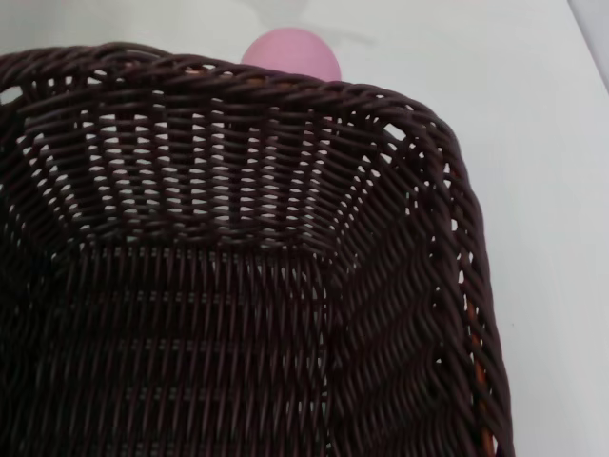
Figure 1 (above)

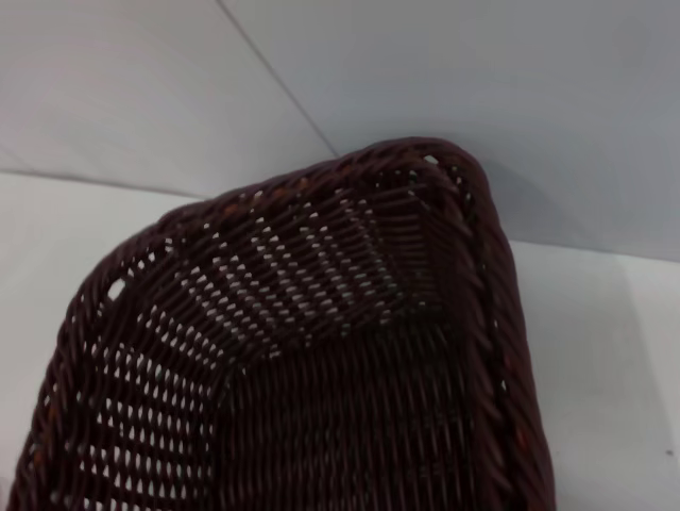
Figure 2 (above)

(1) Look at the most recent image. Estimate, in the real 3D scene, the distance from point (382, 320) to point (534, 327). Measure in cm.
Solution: 8.3 cm.
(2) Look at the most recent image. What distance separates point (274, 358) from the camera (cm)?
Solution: 38.5 cm.
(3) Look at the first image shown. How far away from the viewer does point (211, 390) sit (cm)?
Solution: 27.8 cm.
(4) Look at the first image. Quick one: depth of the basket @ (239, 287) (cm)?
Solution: 31.1 cm.
